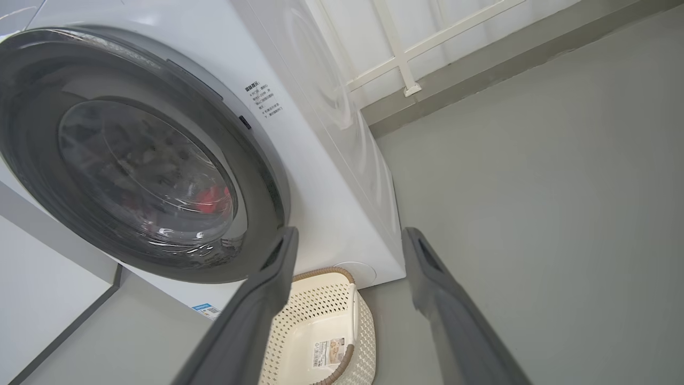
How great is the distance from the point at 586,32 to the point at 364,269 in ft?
3.726

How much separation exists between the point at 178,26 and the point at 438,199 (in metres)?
0.654

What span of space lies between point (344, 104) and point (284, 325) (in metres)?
0.552

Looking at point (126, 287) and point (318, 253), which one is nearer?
point (318, 253)

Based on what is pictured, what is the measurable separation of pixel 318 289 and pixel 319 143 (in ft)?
1.139

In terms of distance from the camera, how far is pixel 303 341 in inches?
24.47

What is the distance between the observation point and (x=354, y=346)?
1.347ft

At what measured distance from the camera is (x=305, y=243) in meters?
0.512

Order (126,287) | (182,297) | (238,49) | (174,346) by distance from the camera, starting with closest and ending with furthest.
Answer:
1. (238,49)
2. (182,297)
3. (174,346)
4. (126,287)

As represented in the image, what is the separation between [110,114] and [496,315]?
68.9 centimetres

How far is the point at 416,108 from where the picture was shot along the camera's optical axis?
109.1cm

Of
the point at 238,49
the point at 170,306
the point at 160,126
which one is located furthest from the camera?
the point at 170,306

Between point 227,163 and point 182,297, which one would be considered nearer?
point 227,163

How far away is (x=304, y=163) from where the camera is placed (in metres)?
0.394

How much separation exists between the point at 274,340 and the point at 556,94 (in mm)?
1065

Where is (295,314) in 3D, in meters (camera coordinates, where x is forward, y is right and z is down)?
(0.643, -0.111, 0.245)

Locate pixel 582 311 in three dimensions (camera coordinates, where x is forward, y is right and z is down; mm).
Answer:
(389, 373, 149)

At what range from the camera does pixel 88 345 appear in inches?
49.68

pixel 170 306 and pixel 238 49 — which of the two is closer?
pixel 238 49

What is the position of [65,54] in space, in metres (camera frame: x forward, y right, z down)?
(0.268, -0.300, -0.175)

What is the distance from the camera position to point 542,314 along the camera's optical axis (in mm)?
417

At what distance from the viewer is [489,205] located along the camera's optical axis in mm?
622

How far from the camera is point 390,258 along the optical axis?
0.533m
